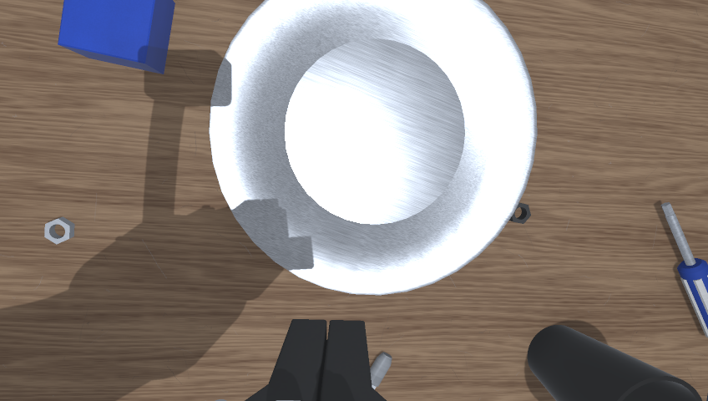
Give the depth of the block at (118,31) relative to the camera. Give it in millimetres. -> 289 mm
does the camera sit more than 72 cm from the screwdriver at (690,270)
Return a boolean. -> false
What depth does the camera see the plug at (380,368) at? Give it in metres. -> 0.384 m
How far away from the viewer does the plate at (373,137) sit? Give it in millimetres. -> 367 mm
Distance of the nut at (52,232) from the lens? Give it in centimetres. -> 33.9 cm
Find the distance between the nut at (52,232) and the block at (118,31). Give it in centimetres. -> 15.2 cm
